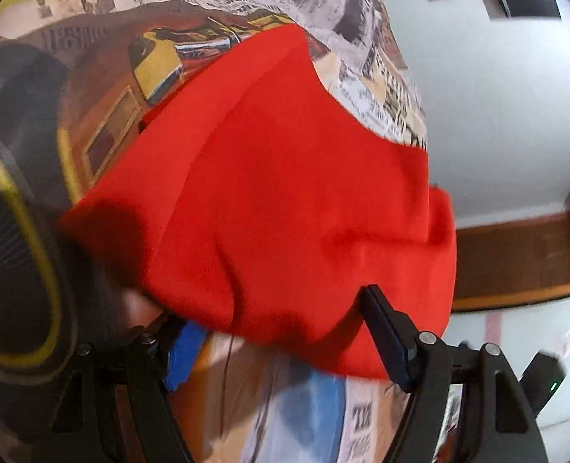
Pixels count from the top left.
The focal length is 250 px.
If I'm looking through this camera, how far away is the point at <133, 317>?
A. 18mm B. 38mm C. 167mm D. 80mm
D. 80mm
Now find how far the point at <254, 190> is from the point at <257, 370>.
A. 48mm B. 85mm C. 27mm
B. 85mm
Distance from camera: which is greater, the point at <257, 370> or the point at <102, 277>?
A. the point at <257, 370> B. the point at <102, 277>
A. the point at <257, 370>
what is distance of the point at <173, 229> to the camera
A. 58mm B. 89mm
B. 89mm
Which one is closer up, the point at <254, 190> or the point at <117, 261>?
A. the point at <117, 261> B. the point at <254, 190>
A. the point at <117, 261>
